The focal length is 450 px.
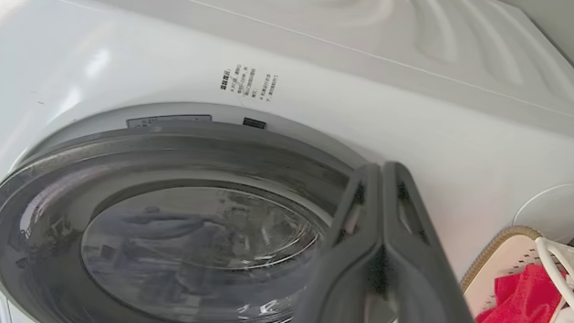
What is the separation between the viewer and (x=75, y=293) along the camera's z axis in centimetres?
61.3

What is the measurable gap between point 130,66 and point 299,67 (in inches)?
5.70

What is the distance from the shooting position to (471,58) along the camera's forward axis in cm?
49.4

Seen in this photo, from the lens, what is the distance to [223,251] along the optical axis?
2.054 feet

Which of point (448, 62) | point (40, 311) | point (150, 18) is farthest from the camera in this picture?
point (40, 311)

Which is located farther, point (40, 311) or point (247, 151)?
point (40, 311)

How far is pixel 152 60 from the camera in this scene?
1.316 ft

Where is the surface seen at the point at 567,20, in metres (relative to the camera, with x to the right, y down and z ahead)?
(0.454, -0.226, 0.645)

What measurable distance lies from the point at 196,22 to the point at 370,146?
0.20m

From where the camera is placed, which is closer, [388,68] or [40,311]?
[388,68]

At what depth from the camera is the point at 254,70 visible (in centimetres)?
39.9

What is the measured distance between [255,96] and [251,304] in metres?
0.38

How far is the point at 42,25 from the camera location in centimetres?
38.8

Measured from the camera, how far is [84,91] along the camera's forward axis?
42.9 centimetres

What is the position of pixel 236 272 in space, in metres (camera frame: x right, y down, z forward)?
(-0.066, 0.152, 0.667)

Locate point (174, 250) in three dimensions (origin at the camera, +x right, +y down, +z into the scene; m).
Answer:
(-0.138, 0.111, 0.621)

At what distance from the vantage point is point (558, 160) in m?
0.45

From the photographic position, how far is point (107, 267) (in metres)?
0.62

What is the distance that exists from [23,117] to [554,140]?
51.9 centimetres

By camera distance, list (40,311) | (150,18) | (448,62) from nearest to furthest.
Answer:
(150,18) → (448,62) → (40,311)

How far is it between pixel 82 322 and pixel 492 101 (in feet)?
1.89

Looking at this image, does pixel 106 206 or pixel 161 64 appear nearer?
pixel 161 64

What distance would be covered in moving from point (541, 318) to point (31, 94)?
55.7 cm
